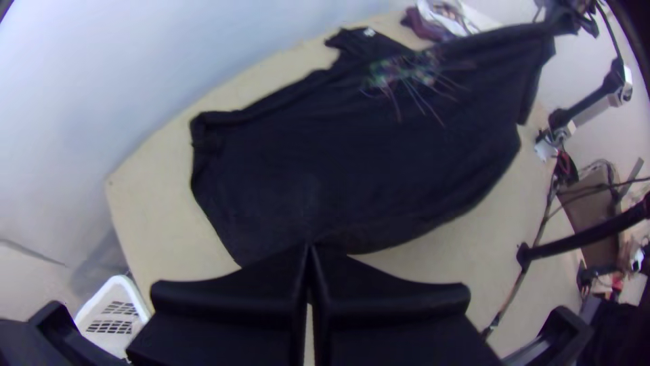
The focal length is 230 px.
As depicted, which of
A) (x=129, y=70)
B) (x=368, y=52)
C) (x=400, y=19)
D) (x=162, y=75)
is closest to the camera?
(x=129, y=70)

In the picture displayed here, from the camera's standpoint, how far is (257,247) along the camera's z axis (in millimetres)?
337

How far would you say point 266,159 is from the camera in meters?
0.393

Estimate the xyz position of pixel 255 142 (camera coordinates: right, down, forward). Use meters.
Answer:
(-0.096, -0.081, 0.410)

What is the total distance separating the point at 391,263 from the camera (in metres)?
0.331

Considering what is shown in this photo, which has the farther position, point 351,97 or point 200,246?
point 351,97

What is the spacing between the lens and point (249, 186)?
1.229 feet

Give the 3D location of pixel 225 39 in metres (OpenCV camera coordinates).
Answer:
(-0.191, -0.338, 0.433)

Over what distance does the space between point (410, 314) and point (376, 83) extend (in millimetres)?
494

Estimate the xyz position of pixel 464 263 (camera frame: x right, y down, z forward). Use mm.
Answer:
(268, 130, 321)

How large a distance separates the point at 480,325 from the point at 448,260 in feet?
0.494

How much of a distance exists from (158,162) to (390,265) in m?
0.479

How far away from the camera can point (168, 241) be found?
353 mm

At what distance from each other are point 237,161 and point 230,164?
15mm

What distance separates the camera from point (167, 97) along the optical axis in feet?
1.433

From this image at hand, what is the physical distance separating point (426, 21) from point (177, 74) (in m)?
0.695

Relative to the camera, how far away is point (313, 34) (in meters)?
0.595

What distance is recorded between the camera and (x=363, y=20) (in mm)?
599

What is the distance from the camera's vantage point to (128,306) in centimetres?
33.7

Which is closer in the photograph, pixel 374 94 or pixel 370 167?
pixel 370 167

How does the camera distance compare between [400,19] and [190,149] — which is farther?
[400,19]

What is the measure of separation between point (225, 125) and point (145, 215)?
0.241 meters

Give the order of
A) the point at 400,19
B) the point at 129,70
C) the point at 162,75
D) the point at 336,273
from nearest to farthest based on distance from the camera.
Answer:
the point at 336,273
the point at 129,70
the point at 162,75
the point at 400,19
